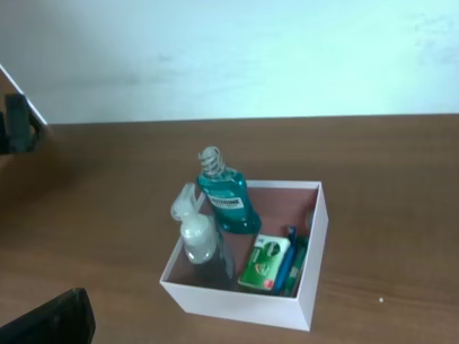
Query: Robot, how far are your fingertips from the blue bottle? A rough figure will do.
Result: Around 448 mm.
